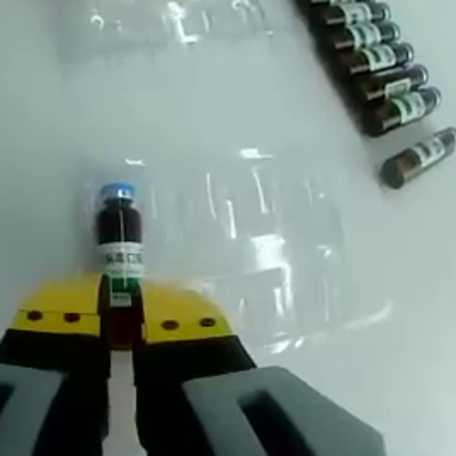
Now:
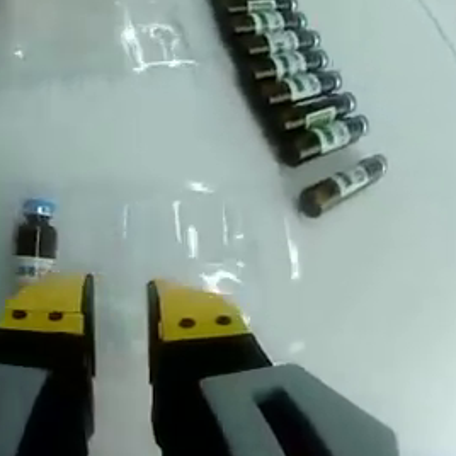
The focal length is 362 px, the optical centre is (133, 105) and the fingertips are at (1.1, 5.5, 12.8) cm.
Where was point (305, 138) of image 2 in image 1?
[385, 109]
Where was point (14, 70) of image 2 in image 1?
[87, 41]
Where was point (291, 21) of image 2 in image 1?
out of view
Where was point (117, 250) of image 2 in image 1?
[204, 229]
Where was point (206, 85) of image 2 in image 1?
[284, 56]
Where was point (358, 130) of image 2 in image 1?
[431, 102]
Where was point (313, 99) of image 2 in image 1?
[390, 70]
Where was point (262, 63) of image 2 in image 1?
[340, 34]
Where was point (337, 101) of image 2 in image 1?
[411, 72]
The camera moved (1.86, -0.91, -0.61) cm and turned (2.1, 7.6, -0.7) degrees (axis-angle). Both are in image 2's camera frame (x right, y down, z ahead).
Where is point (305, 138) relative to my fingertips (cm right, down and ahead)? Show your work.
Match in image 1: (385, 109)
Lens distortion: too large to triangulate
Depth: about 18.8 cm
Right of the camera: about 9.8 cm
Down from the camera: about 1.9 cm
From the fingertips = (right, down, depth) - fingertips = (9.8, 1.9, 18.8) - (1.1, 5.5, 12.8) = (8.7, -3.6, 6.0) cm
If I closed now, would that point be between the fingertips? no
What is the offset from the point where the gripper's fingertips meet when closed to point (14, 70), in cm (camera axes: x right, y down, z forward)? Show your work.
Match in image 1: (87, 41)
Lens distortion: too large to triangulate
Depth: about 20.6 cm
Right of the camera: about -7.1 cm
Down from the camera: about -2.0 cm
From the fingertips = (right, down, depth) - fingertips = (-7.1, -2.0, 20.6) - (1.1, 5.5, 12.8) = (-8.2, -7.5, 7.8) cm
If I closed now, would that point be between the fingertips? no
